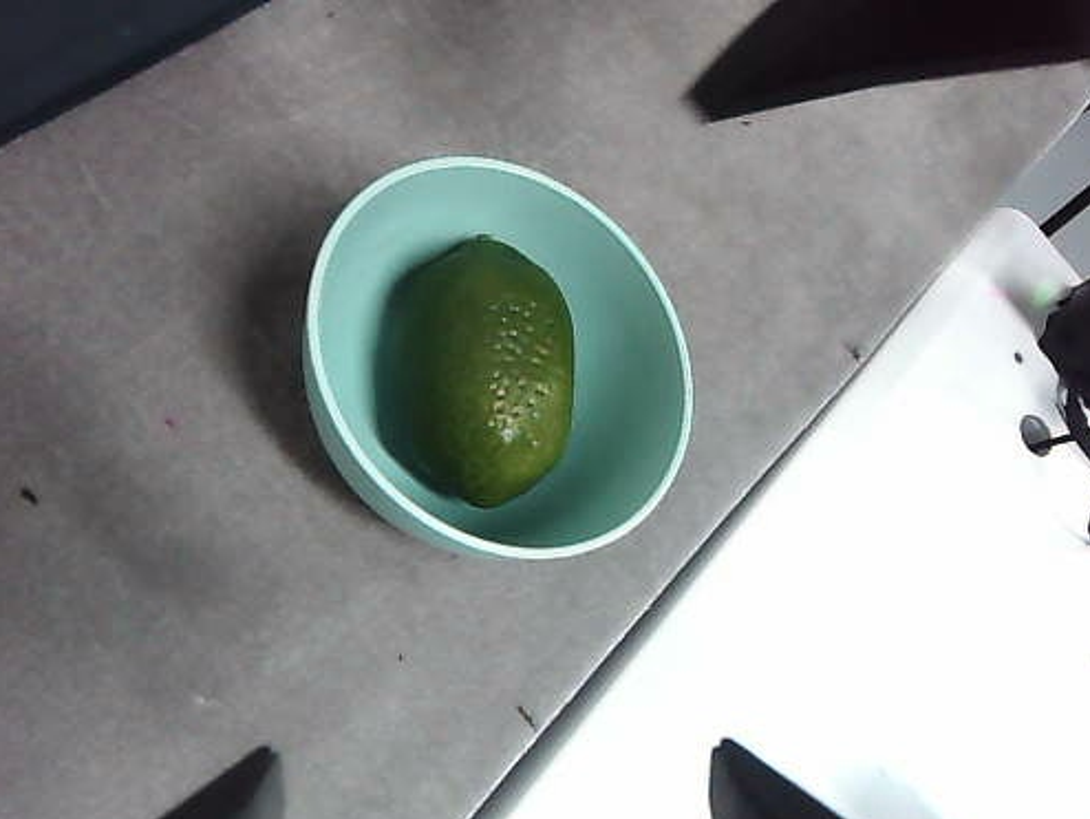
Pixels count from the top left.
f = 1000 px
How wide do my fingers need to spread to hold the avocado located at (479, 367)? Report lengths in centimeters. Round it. 5cm
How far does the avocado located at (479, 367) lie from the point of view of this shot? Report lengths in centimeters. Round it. 28cm
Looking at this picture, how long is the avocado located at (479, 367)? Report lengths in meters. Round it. 0.08m
